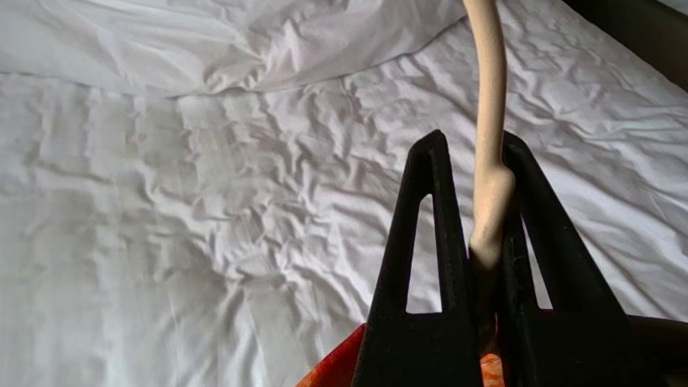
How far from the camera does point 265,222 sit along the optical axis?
0.661 m

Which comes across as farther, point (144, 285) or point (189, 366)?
point (144, 285)

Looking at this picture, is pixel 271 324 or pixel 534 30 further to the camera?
pixel 534 30

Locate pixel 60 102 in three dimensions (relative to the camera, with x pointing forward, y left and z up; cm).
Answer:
(89.0, 42.9, 14.1)

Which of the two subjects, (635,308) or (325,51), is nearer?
(635,308)

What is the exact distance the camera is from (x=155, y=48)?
0.835 m

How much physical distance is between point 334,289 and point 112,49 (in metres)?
0.537

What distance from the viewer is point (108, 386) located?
1.769 feet

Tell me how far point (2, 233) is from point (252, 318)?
0.341 metres

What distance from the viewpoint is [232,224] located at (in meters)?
0.669

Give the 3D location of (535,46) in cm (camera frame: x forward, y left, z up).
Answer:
(83.9, -30.9, 23.9)

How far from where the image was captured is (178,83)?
84.4 cm

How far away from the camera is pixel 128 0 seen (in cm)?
82.1

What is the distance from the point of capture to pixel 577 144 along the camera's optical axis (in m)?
0.668

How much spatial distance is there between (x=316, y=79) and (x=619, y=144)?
17.63 inches

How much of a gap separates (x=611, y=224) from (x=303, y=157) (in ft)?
1.284

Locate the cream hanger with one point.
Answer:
(491, 73)

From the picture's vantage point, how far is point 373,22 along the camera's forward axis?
821 mm
